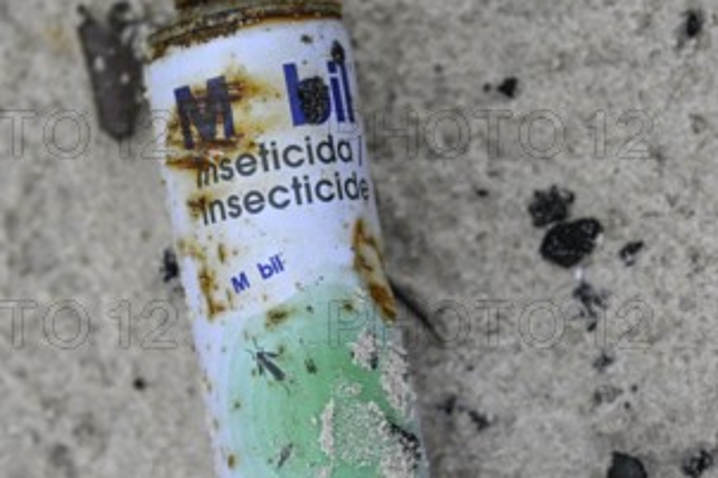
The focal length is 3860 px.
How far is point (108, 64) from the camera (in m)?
1.002
